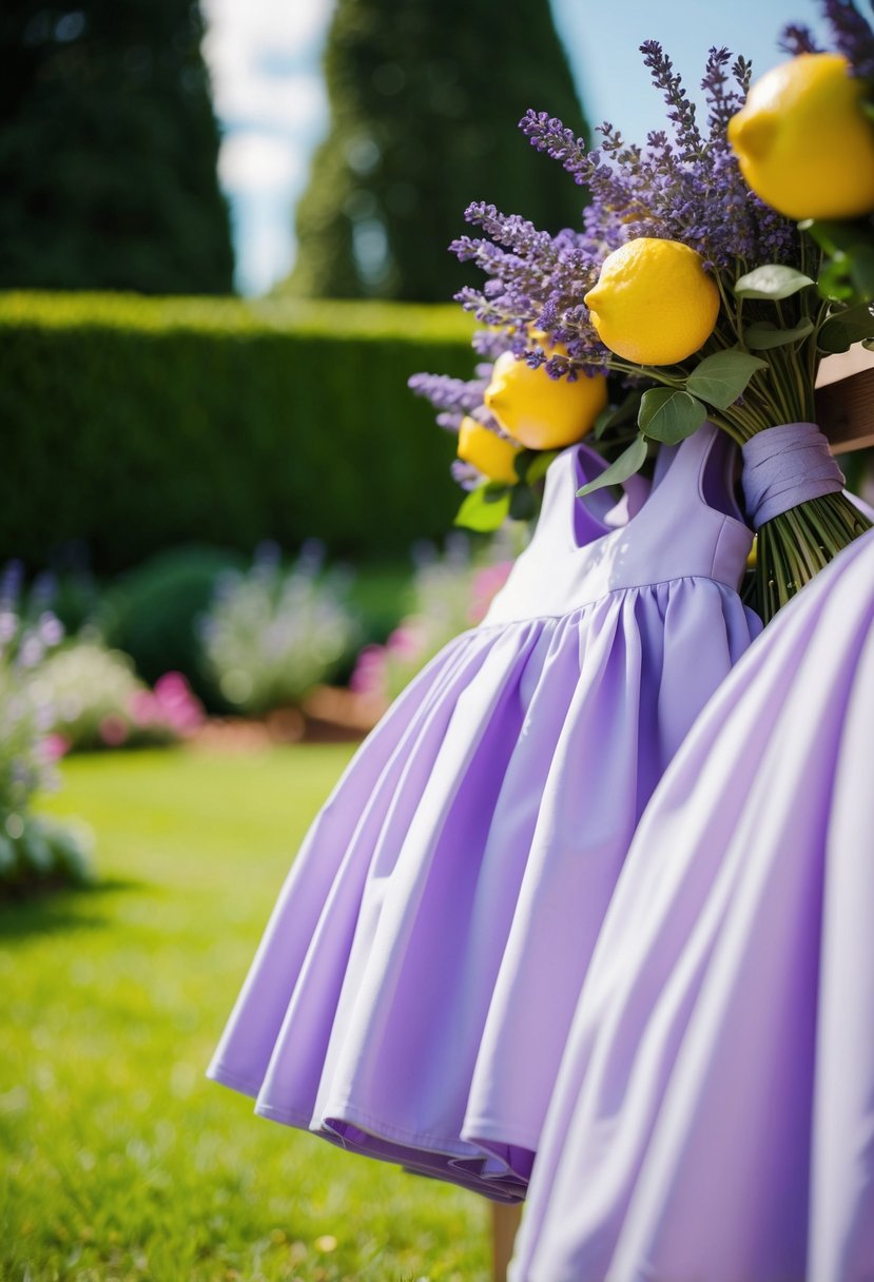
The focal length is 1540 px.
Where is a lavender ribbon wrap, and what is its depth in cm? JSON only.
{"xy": [787, 469], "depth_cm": 91.1}
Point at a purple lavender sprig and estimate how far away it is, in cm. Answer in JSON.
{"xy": [457, 397], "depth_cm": 114.9}
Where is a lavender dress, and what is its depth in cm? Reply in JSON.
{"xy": [491, 837], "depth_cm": 89.3}
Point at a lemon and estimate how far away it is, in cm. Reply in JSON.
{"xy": [654, 302], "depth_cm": 87.0}
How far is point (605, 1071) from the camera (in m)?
0.731
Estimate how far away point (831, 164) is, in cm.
76.7
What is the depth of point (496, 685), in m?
0.935
